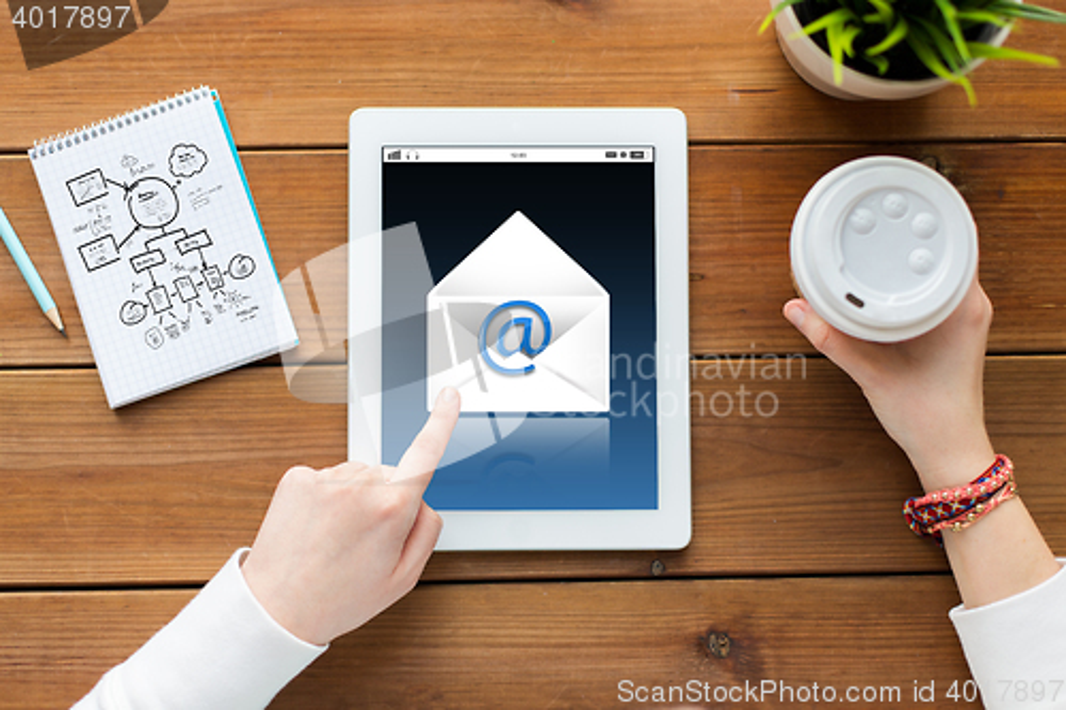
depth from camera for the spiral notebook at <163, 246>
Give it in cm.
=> Approximately 46.7 centimeters.
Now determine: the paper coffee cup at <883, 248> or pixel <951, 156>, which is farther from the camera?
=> Pixel <951, 156>.
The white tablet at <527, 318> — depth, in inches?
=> Approximately 18.0 inches.
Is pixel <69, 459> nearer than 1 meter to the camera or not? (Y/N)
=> Y.
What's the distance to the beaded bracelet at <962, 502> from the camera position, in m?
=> Approximately 0.437 meters.
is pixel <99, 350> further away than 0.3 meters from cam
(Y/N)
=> Y.
